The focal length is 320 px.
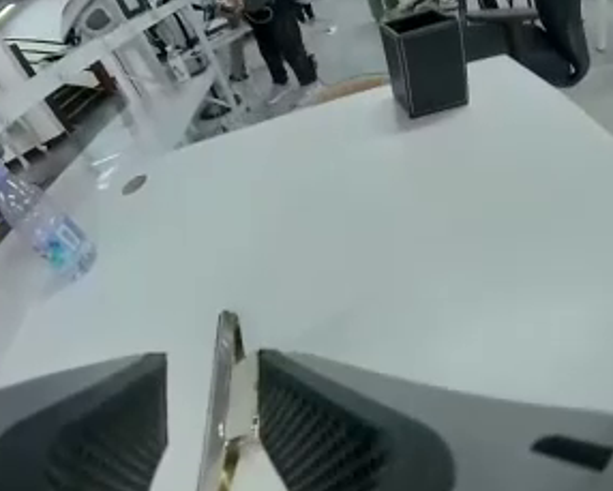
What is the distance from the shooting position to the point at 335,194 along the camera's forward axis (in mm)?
385

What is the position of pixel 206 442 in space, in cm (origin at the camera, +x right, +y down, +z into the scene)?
(-6.7, 15.2, 22.4)

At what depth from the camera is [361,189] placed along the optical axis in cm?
37.7

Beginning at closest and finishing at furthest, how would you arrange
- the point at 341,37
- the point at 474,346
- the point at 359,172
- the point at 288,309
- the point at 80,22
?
the point at 474,346 < the point at 288,309 < the point at 359,172 < the point at 80,22 < the point at 341,37

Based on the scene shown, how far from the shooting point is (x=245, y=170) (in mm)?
471

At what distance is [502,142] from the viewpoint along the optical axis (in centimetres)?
36.4

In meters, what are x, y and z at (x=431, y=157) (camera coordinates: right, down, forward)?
(0.150, -0.099, 0.380)

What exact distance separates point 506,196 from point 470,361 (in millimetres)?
172

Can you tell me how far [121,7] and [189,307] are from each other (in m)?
1.219

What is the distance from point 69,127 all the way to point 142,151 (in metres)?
2.704

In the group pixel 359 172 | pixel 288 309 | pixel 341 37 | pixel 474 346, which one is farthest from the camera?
pixel 341 37

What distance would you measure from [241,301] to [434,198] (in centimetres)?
22.1

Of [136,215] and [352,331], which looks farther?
[136,215]

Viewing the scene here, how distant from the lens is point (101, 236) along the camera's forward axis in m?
0.455

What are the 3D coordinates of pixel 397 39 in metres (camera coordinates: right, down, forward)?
(0.124, -0.244, 0.361)

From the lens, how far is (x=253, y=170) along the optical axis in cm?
46.4

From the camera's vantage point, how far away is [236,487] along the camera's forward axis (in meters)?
0.205

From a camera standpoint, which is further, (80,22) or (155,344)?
(80,22)

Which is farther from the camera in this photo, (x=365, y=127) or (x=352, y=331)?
(x=365, y=127)

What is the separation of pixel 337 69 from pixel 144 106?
1764 mm

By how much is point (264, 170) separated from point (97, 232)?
0.999 ft

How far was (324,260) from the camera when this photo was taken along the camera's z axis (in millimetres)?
325

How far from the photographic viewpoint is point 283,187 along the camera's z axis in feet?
1.370
